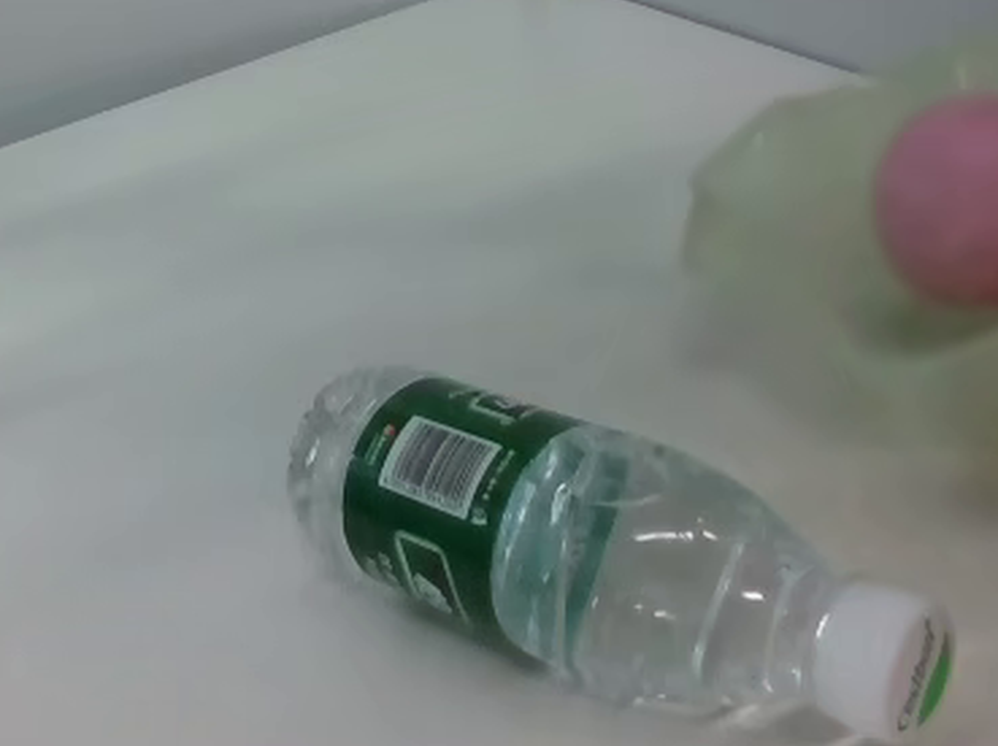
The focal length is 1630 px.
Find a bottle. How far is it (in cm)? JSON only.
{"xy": [596, 568], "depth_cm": 39.3}
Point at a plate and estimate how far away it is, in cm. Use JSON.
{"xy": [799, 204], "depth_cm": 56.5}
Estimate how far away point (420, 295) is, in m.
0.640
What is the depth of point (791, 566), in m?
0.379
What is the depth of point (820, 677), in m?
0.360
